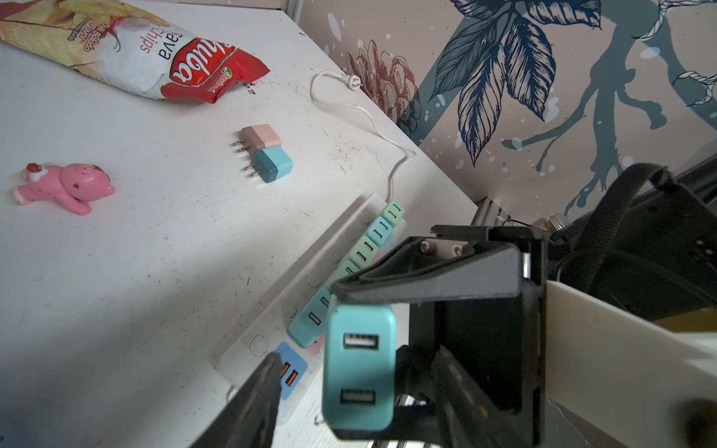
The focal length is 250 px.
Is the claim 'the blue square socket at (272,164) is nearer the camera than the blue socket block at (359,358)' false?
yes

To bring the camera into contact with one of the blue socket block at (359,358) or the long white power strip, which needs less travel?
the blue socket block

